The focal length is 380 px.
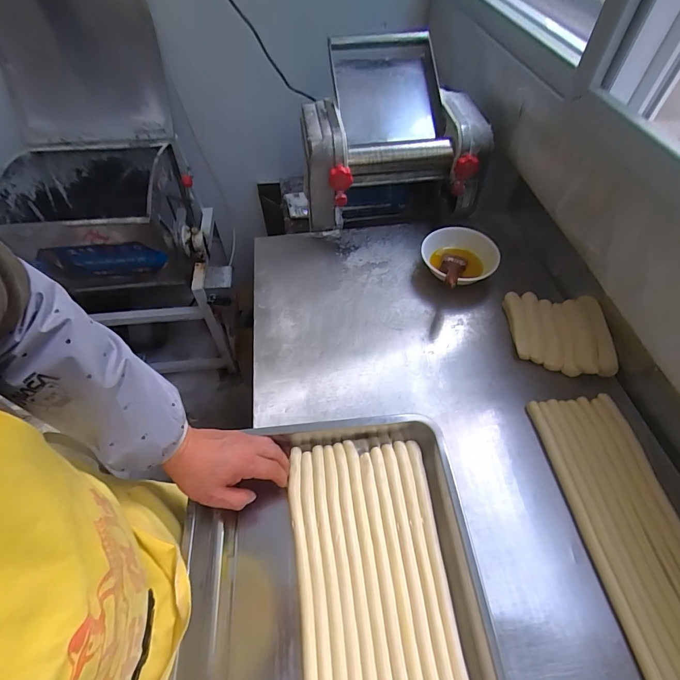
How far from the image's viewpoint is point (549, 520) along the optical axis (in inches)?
20.03

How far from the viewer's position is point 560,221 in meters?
0.66

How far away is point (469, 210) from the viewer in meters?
0.88

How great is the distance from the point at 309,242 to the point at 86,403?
57.4 cm

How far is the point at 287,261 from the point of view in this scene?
2.660 feet

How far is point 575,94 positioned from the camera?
0.58m

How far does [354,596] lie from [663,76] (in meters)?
0.81

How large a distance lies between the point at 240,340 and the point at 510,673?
1007mm

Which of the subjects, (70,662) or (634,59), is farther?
(634,59)

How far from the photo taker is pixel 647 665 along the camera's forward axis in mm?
401

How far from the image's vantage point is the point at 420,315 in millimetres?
722

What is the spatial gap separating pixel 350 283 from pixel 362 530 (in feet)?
1.50

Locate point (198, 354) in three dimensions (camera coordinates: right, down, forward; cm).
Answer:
(-55.9, 5.6, 149.8)

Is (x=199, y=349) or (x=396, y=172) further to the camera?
(x=199, y=349)

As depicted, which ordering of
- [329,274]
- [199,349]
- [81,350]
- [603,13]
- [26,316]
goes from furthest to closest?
1. [199,349]
2. [329,274]
3. [603,13]
4. [81,350]
5. [26,316]

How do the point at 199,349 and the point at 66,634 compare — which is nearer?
the point at 66,634

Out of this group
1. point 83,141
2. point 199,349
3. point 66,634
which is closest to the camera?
point 66,634

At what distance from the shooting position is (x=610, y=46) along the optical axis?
0.53 metres

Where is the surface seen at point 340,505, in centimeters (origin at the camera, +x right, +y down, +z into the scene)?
(0.0, 22.3, 51.0)

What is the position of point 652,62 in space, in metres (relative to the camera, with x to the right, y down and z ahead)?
(0.437, -0.388, 0.530)

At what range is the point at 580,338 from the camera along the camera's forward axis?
64.7 cm

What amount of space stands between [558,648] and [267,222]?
1426 mm

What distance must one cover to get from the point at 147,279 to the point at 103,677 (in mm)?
1015
